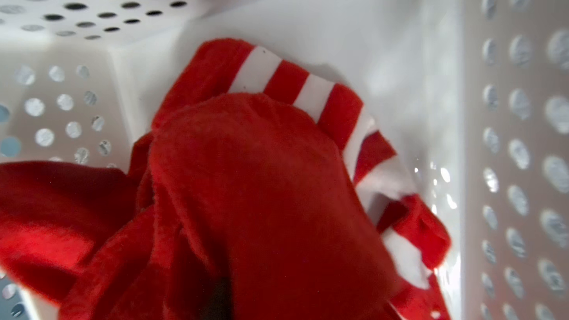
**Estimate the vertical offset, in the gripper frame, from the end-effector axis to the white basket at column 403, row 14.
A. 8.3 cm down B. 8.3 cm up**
B.

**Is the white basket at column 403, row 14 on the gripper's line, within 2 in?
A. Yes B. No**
B.

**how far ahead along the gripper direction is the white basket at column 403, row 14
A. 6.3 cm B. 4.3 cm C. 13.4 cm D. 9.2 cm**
A.

